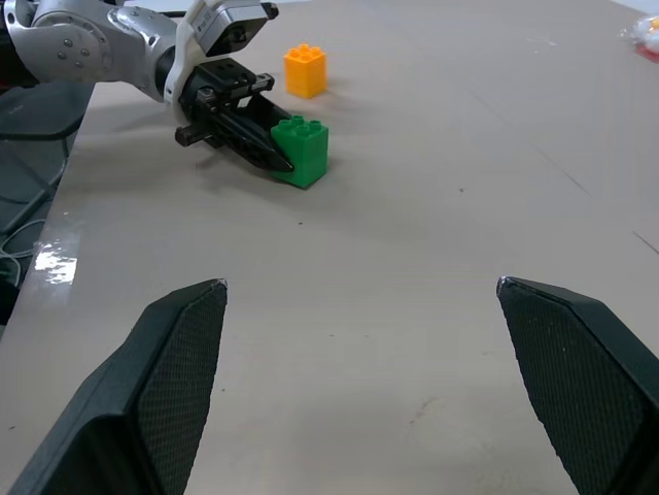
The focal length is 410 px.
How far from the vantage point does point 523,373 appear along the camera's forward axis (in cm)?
9.2

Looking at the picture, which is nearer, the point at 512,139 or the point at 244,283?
the point at 244,283

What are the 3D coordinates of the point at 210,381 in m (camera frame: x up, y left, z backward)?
(-0.029, 0.025, -0.089)

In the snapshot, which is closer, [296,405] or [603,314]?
[603,314]

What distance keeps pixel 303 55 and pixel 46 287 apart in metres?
0.29

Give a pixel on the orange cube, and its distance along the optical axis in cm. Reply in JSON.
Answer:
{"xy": [306, 70], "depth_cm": 38.7}

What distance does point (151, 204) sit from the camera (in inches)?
11.72

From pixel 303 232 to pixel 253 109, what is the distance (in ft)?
0.39

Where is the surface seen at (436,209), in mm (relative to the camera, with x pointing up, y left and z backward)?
(26, -79, -285)

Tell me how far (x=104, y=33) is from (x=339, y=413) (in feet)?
1.01

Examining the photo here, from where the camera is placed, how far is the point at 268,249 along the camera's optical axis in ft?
0.86

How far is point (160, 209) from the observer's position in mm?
293

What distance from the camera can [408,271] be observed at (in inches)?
9.58

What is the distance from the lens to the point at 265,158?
29.5cm

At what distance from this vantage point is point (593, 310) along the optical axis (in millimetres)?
74

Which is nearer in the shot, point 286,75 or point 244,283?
point 244,283

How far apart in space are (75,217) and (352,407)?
23.7 centimetres

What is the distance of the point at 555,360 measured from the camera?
0.08 m
